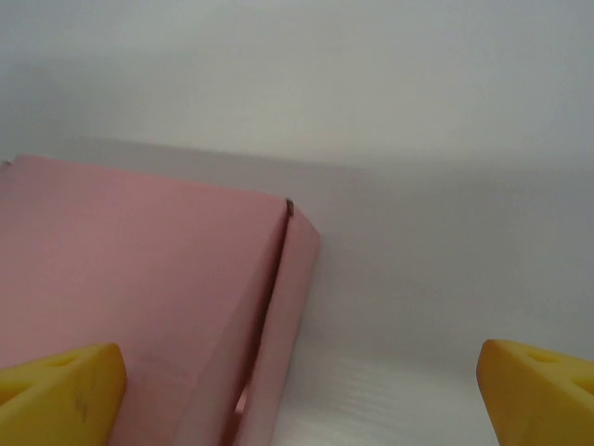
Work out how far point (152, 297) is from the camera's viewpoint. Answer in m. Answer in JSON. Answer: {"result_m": 0.109}
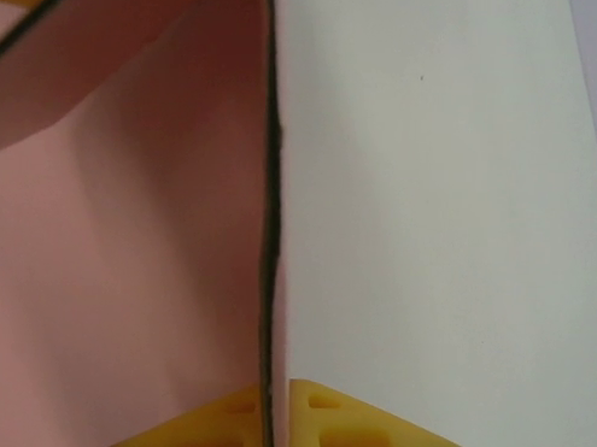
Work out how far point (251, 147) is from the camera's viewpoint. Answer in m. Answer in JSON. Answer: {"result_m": 0.223}
